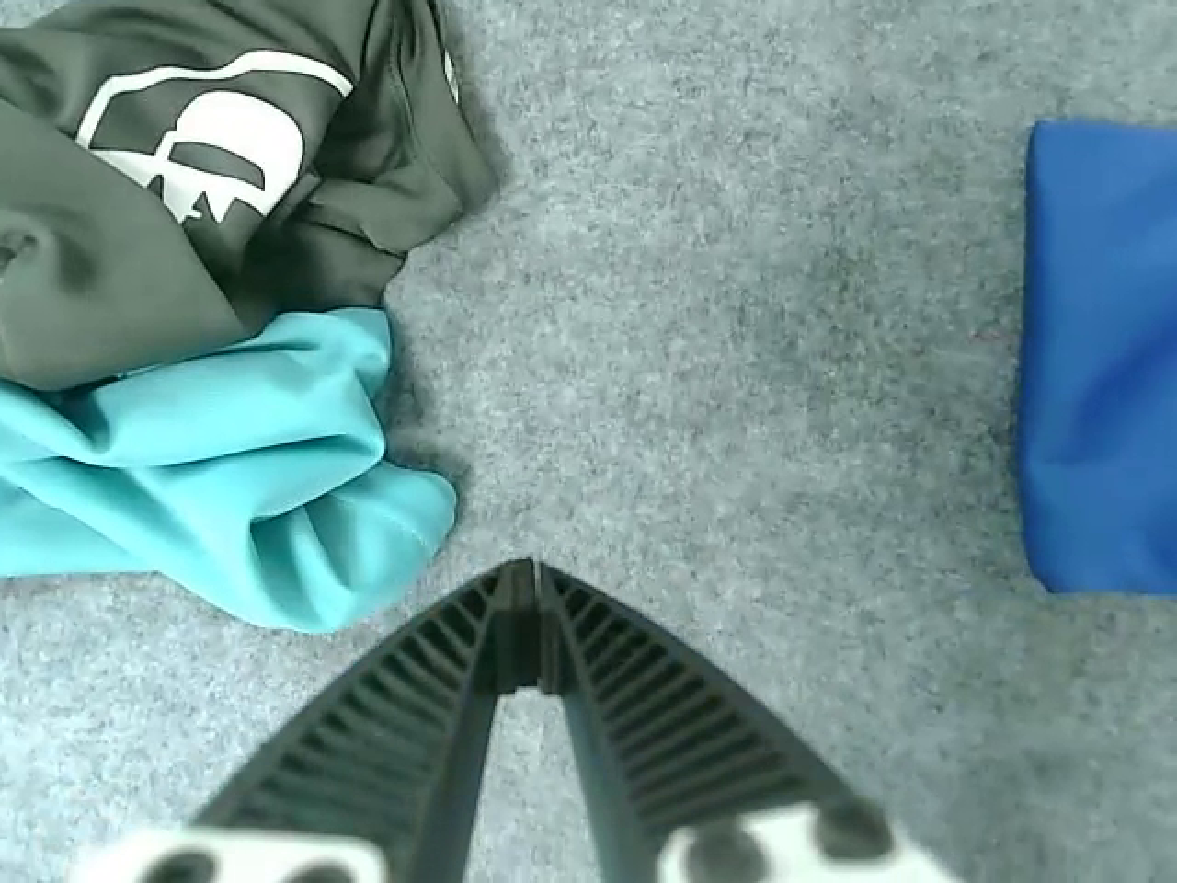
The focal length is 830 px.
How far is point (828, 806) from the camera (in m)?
0.080
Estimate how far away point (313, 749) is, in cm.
8.9
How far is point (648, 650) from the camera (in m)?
0.108
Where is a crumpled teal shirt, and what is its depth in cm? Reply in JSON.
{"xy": [221, 468], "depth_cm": 24.6}
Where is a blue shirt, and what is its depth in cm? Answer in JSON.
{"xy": [1104, 350], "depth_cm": 25.8}
